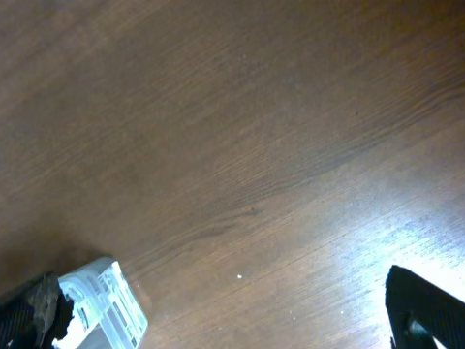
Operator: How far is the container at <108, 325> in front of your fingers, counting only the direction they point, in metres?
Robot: 0.150
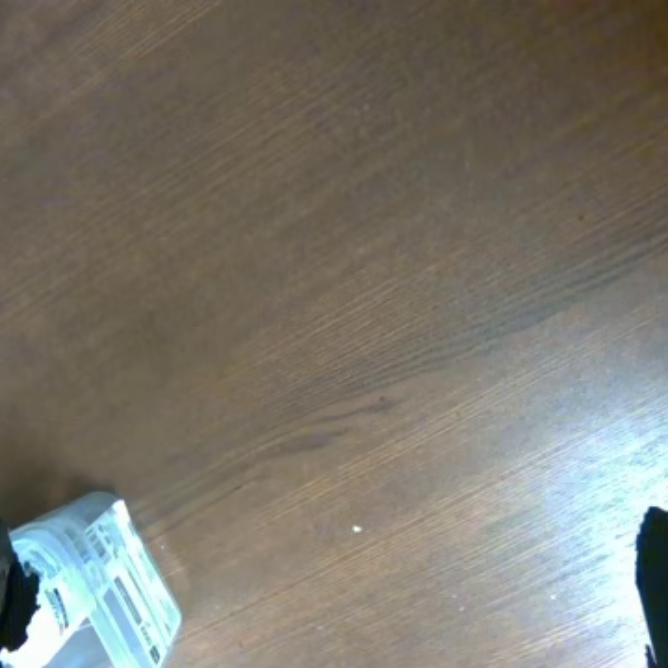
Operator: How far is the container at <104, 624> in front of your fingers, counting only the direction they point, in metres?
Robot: 0.148
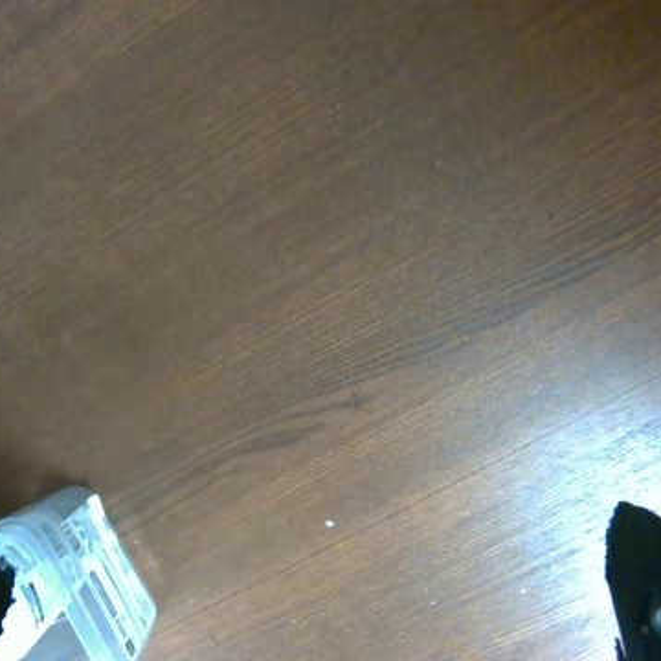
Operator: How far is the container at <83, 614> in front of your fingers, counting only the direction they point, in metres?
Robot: 0.153
